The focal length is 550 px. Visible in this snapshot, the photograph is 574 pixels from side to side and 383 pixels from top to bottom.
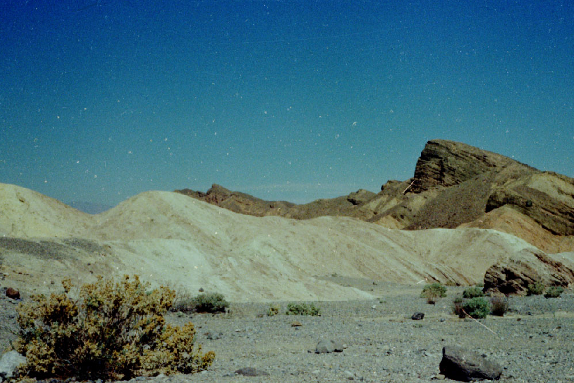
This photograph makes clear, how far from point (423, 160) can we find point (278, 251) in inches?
1989

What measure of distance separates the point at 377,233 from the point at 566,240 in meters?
17.3

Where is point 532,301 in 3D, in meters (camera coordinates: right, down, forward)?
(8.10, 3.65, 17.45)

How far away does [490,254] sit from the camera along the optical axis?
37198 millimetres

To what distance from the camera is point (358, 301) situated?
806 inches

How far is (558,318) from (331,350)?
7343 mm

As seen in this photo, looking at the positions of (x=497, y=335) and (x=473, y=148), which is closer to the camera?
(x=497, y=335)

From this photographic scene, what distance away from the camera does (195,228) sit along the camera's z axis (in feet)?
108

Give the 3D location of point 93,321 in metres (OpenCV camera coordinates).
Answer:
(-2.51, 1.71, 7.29)

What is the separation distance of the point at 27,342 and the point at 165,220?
26.1m

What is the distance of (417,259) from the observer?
35.8m

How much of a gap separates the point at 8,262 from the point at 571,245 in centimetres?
4078

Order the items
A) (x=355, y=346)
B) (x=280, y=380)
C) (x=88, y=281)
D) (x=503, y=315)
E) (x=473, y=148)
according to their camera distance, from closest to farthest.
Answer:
(x=280, y=380)
(x=355, y=346)
(x=503, y=315)
(x=88, y=281)
(x=473, y=148)

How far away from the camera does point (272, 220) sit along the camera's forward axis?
3640cm

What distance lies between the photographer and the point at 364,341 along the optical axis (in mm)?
10456

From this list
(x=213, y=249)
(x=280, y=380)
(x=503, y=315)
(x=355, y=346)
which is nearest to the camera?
(x=280, y=380)

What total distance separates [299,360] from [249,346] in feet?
6.34

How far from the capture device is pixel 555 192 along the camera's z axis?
48.5 m

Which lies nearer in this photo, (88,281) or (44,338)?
(44,338)

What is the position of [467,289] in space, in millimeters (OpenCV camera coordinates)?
(8683, 4706, 25648)

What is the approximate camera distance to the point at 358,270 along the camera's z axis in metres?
32.3

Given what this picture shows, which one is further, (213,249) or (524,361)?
(213,249)

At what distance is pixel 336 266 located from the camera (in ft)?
105
